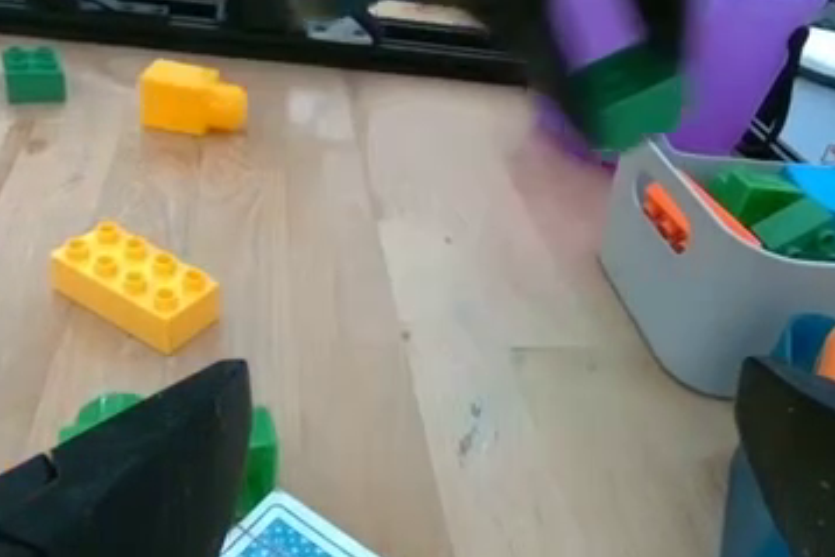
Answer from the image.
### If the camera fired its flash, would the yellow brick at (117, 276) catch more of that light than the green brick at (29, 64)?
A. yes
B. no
A

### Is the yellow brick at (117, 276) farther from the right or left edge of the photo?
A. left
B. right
B

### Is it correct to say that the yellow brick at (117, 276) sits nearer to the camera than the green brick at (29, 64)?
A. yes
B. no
A

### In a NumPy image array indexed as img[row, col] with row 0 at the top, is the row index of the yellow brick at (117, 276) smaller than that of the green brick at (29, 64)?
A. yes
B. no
B

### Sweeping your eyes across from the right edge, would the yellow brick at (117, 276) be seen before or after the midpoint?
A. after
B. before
A

